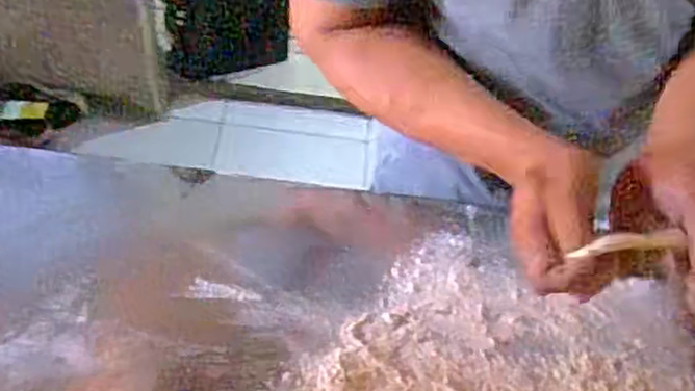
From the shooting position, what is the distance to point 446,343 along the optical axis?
24.08 inches

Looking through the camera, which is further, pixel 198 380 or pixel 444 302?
pixel 444 302

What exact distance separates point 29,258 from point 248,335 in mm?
213

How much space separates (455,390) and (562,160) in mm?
196

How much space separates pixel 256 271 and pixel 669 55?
40.4cm

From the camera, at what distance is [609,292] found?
649mm

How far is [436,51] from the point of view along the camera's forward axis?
2.131ft

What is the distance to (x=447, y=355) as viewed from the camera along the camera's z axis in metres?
0.604

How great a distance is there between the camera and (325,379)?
572mm

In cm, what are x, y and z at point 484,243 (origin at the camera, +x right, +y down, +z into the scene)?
(12.5, 4.6, 68.2)

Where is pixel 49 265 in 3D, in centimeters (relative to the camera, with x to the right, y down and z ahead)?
(-26.1, 6.3, 64.6)

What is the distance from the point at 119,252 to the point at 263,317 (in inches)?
5.95

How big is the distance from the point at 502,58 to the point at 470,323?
0.726 ft

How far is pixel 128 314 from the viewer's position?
0.609 meters

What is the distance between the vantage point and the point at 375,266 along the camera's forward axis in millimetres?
655

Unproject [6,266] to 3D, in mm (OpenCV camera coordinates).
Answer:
(-295, 63, 639)

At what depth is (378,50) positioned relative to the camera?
2.202 ft

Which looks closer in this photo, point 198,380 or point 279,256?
point 198,380

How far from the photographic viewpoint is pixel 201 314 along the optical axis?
0.612 metres

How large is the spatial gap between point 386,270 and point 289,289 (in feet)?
0.285
